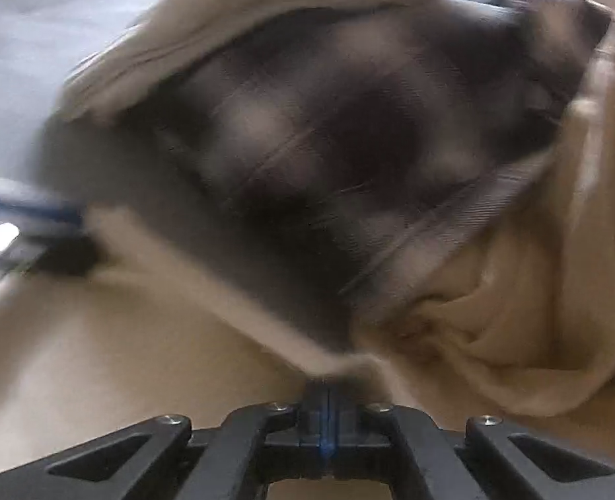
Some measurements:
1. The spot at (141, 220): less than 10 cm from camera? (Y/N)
N.
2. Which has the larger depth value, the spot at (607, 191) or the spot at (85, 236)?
The spot at (85, 236).
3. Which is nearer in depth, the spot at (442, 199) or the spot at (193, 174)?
The spot at (442, 199).
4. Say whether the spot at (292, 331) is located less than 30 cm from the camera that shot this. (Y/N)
Y.
